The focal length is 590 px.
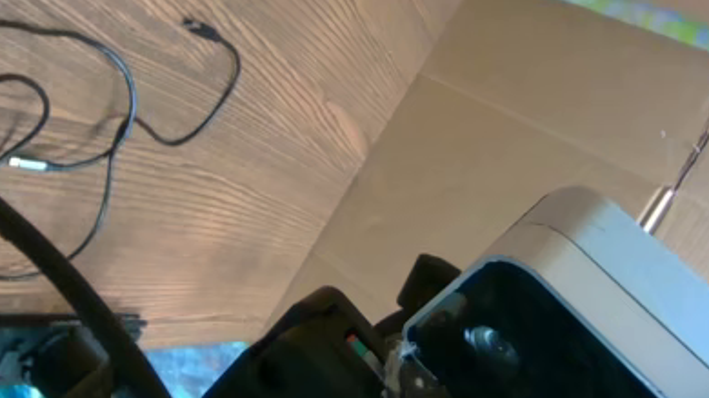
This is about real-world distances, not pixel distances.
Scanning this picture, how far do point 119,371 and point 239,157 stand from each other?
2.179ft

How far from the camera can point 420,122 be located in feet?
3.526

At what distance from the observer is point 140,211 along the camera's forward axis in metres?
0.622

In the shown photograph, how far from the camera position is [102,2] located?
0.447m

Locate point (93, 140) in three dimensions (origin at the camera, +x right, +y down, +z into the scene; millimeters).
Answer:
(-238, -53, 511)

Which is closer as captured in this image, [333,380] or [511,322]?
[511,322]

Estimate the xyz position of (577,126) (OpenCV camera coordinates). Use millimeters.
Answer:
(353, -118, 1002)

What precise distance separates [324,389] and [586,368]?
58mm

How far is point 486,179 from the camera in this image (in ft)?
3.374

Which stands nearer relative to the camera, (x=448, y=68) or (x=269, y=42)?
(x=269, y=42)

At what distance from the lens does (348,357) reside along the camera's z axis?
13.4 centimetres

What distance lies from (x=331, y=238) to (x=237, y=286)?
232 mm

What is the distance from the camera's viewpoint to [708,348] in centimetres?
9.0

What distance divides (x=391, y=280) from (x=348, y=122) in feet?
0.951

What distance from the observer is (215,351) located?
3.730ft

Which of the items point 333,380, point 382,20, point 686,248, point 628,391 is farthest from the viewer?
point 686,248

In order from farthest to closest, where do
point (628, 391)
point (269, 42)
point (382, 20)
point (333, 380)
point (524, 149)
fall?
point (524, 149)
point (382, 20)
point (269, 42)
point (333, 380)
point (628, 391)

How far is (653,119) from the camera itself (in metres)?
0.971

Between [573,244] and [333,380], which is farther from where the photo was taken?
[333,380]

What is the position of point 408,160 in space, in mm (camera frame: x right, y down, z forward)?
(91, -69, 1072)

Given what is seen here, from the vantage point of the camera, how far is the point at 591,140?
3.249 ft

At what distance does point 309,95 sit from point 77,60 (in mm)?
389

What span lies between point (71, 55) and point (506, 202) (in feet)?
2.456
